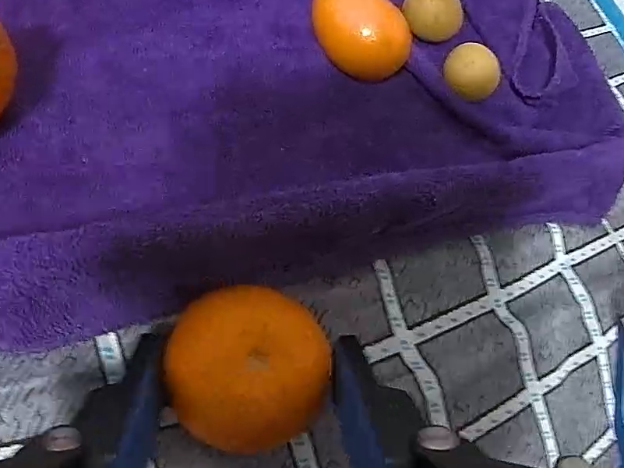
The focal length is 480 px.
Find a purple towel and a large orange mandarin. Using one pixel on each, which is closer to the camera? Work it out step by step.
Purple towel: pixel (180, 143), depth: about 14.5 cm
Large orange mandarin: pixel (245, 372), depth: about 9.9 cm
Comparison: 9.9 < 14.5
Answer: large orange mandarin
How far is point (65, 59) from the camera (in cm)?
14.8
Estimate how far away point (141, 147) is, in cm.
14.2
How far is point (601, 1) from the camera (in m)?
0.24
